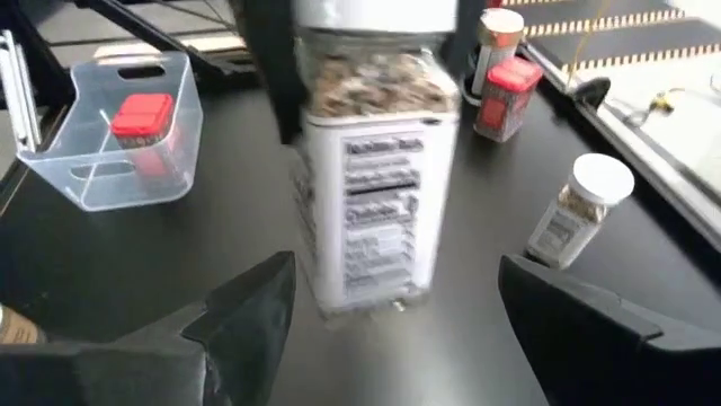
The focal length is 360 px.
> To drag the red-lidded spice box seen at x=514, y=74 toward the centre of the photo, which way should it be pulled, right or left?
Left
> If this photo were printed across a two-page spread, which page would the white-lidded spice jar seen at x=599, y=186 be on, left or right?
Right
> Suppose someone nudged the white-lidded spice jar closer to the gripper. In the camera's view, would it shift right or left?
Left
